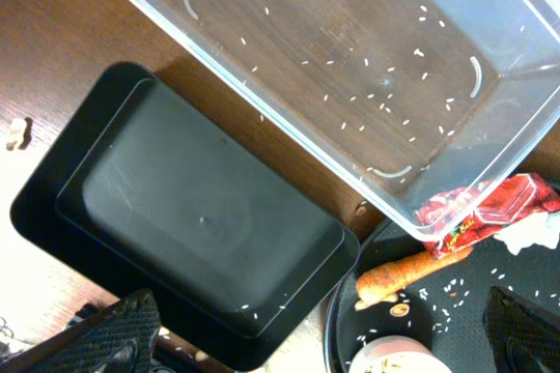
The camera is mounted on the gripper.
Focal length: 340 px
How far are the fingers' ends from the white bowl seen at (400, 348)? A rough figure will do. Reply in plain English.
Answer: The Euclidean distance from the gripper fingertips to the white bowl is 12 in.
